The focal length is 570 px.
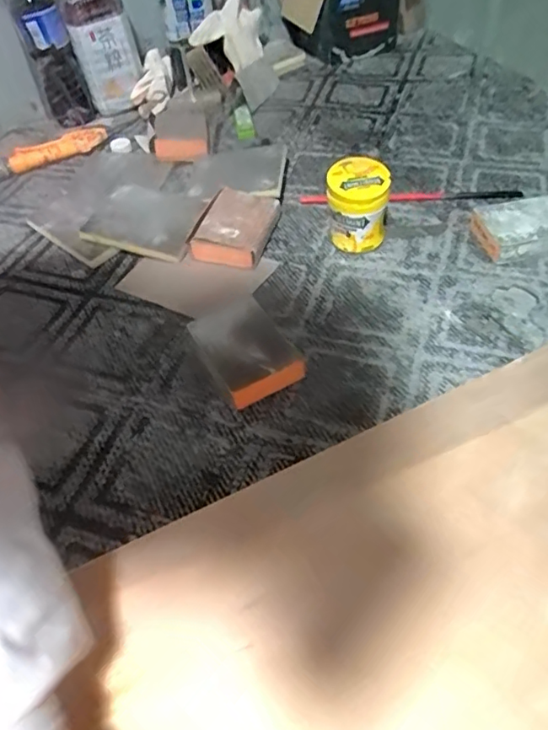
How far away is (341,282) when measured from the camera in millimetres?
594

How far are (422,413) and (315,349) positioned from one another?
12.1 centimetres

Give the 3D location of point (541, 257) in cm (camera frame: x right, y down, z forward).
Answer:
(27.9, -11.2, 59.3)

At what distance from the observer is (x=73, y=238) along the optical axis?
0.645m

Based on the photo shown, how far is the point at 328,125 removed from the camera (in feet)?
2.692

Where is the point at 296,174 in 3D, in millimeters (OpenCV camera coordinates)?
(29, -250, 747)

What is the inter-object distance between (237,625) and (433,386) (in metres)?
0.253

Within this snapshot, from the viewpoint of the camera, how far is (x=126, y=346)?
0.554 m

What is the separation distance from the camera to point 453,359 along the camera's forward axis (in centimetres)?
51.2

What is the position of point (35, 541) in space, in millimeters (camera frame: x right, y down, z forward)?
(-116, 86, 283)

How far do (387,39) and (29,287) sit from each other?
2.505ft

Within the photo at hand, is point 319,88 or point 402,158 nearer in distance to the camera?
point 402,158

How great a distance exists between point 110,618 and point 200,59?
80.7 cm

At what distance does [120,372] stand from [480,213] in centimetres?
42.3

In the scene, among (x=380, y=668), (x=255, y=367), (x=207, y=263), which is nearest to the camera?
(x=380, y=668)

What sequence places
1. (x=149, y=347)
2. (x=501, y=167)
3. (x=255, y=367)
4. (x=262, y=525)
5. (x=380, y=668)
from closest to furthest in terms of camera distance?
1. (x=380, y=668)
2. (x=262, y=525)
3. (x=255, y=367)
4. (x=149, y=347)
5. (x=501, y=167)

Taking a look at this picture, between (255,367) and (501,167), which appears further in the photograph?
(501,167)

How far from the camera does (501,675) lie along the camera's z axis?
33.4 cm

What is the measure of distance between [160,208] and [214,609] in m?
0.456

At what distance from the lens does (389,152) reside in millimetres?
765

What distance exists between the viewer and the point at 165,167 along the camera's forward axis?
30.25 inches

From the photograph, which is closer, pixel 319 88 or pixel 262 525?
pixel 262 525

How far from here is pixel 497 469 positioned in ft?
1.361
